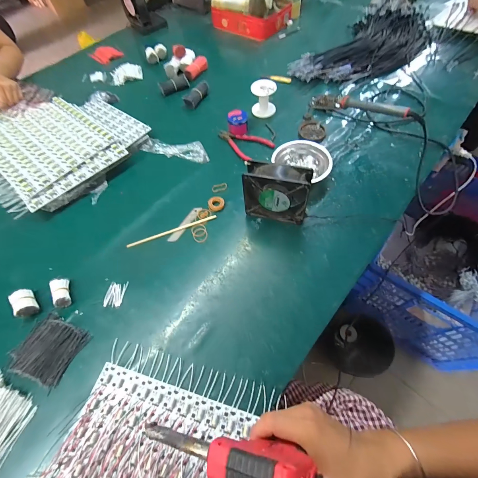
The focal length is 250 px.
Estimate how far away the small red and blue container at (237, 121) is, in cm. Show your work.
Endpoints: (237, 109), (237, 135)
Actual span ~ 6.8 cm
Apparent span = 135 - 109 = 26 px
Distance = focal length * actual span / apparent span = 250 * 6.8 / 26 = 65.4 cm
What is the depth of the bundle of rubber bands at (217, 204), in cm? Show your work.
Endpoints: (207, 204), (225, 204)
Actual span ~ 3.8 cm
Apparent span = 225 - 207 = 18 px
Distance = focal length * actual span / apparent span = 250 * 3.8 / 18 = 52.8 cm
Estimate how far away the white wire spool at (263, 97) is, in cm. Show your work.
Endpoints: (263, 78), (263, 118)
Actual span ~ 10.8 cm
Apparent span = 118 - 78 = 40 px
Distance = focal length * actual span / apparent span = 250 * 10.8 / 40 = 67.5 cm
